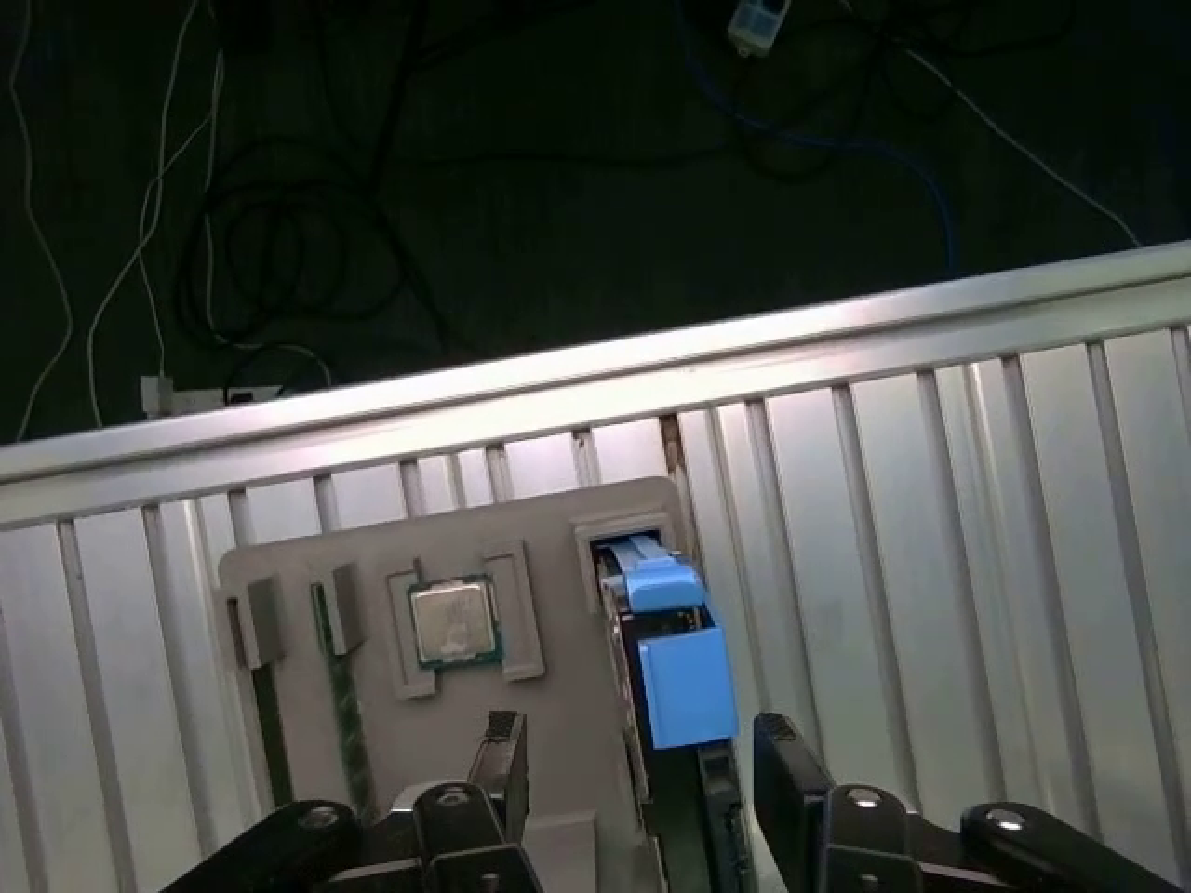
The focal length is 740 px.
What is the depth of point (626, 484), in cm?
32.7
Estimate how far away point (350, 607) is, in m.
0.312
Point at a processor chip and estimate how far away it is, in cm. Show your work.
Location: (453, 613)
Opposite edges: (449, 581), (460, 662)
Apparent size = sqrt((460 - 449)**2 + (662 - 581)**2) = 82 px
Real size ~ 3.5 cm
Distance from the camera = focal length * real size / apparent size = 740 * 3.5 / 82 = 31.6 cm
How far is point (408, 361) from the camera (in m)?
1.164
